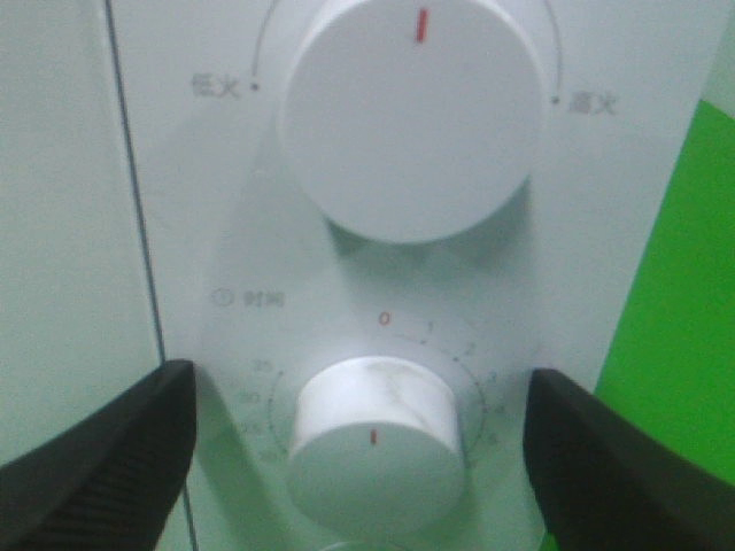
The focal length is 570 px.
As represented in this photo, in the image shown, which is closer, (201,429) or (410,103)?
(410,103)

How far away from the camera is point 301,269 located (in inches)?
4.34

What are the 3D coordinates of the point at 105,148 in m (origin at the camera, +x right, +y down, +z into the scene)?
(-0.046, -0.018, 0.100)

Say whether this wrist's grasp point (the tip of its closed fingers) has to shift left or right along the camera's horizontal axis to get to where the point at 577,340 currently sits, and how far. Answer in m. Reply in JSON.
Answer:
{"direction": "right", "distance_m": 0.044}

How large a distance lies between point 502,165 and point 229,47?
47mm

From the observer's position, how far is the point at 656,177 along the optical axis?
103mm

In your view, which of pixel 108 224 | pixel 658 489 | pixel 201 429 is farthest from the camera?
pixel 201 429

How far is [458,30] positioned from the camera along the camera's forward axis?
7.6 cm

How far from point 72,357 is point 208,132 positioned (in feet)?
0.19

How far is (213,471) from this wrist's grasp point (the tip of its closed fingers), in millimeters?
45

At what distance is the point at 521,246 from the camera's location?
0.11 meters

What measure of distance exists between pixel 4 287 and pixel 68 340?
0.051 ft

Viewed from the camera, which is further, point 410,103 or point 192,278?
point 192,278

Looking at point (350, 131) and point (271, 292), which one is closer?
point (350, 131)

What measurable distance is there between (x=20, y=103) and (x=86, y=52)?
15mm

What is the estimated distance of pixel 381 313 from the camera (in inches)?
4.53

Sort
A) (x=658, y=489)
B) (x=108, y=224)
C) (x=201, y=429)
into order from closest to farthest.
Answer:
(x=658, y=489)
(x=108, y=224)
(x=201, y=429)

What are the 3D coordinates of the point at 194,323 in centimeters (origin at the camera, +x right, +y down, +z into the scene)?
(-3.5, 1.4, 11.6)

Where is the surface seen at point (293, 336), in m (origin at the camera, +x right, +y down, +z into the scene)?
(-0.015, 0.017, 0.118)

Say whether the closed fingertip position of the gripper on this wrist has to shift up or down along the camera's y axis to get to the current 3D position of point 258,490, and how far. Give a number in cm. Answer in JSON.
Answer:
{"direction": "down", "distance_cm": 2.6}

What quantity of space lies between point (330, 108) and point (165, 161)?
36 millimetres

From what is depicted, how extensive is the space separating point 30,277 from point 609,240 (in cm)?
11.1

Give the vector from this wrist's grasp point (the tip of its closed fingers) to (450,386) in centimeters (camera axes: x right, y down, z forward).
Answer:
(1.8, -0.2, 0.4)

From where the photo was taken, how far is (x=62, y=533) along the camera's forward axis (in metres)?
0.06

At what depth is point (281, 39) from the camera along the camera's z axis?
9.0 cm

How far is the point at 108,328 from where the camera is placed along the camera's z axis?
11.7 centimetres

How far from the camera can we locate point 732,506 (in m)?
0.07
